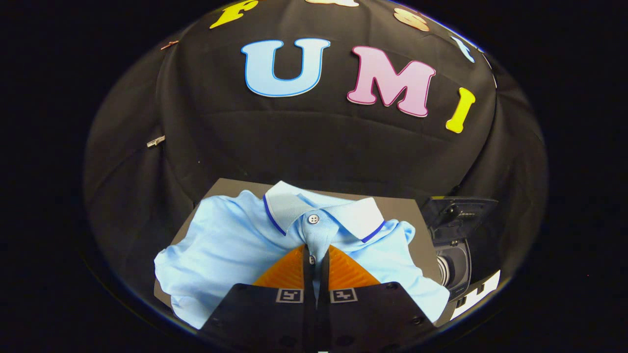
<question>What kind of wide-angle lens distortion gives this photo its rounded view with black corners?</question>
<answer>Fisheye</answer>
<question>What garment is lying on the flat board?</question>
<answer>Shirt</answer>
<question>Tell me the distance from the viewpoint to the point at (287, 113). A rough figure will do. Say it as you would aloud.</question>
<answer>twenty-two inches</answer>
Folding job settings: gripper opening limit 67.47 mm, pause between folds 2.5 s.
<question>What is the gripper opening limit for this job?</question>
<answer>67.47 mm</answer>
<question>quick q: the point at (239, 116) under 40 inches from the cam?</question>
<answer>yes</answer>
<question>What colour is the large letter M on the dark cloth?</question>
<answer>Pink</answer>
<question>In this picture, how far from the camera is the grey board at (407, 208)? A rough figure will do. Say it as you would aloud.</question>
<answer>ten inches</answer>
